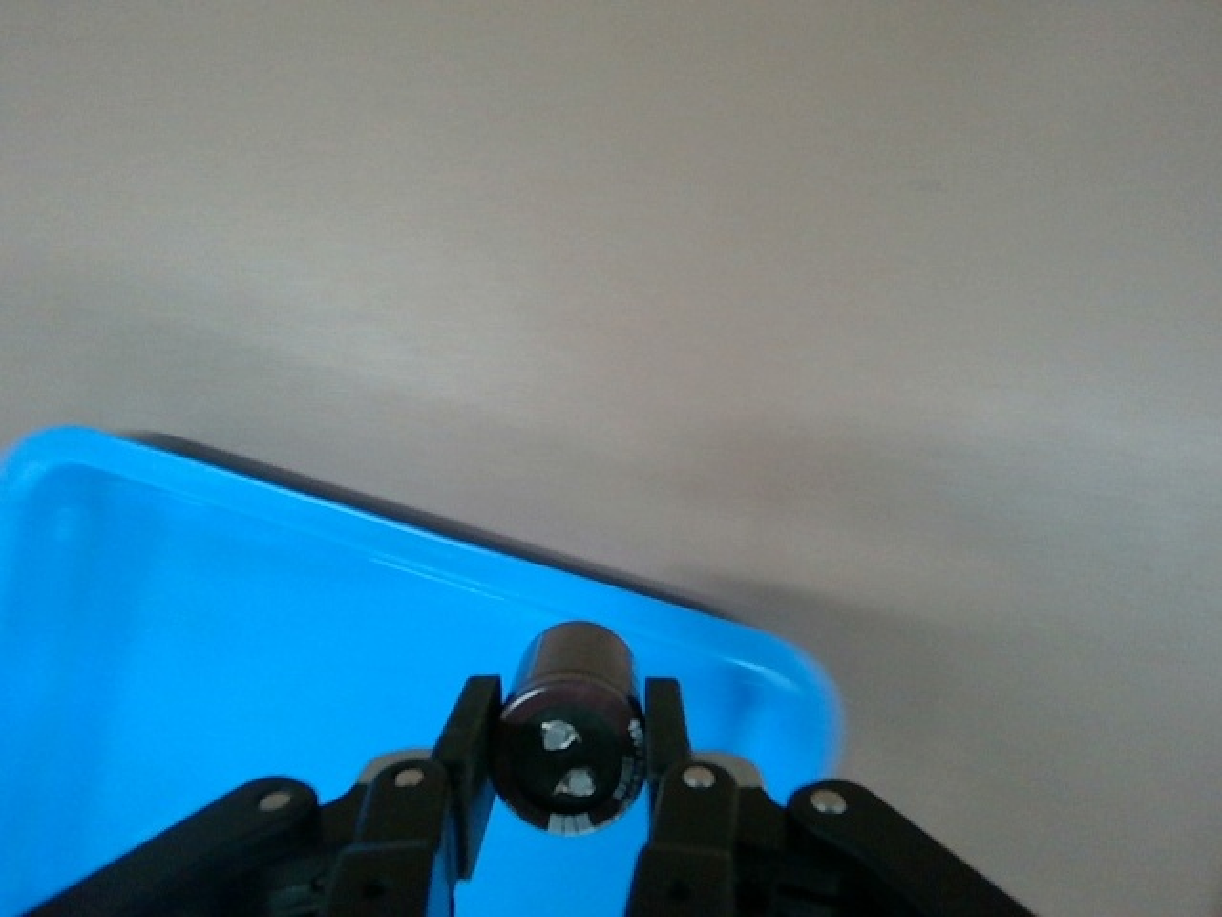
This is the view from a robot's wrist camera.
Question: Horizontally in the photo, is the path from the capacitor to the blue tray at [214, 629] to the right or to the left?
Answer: Left

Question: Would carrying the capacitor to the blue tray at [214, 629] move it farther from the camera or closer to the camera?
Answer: Farther

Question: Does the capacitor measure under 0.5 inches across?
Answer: No

